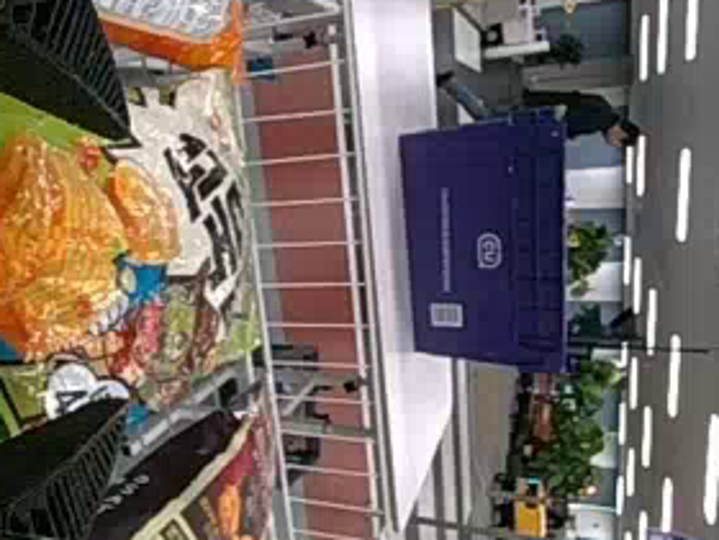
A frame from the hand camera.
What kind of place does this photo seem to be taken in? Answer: It looks like a large indoor space, such as an office or lab, with rows of bright ceiling lights.
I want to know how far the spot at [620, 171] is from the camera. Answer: 27 ft.
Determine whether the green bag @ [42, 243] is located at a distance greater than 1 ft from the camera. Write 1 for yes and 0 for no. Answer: 0
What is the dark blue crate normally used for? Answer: It is normally used for storing and carrying things.
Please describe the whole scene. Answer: The photo is turned sideways and shows colourful shiny packages beside a metal wire rack, with dark gripper fingers at the edge. Beyond the rack, a dark blue crate sits on a white surface. A person in dark clothes, green plants and rows of ceiling lights are in the background.
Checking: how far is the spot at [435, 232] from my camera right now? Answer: 4 ft.
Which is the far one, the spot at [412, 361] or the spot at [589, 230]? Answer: The spot at [589, 230].
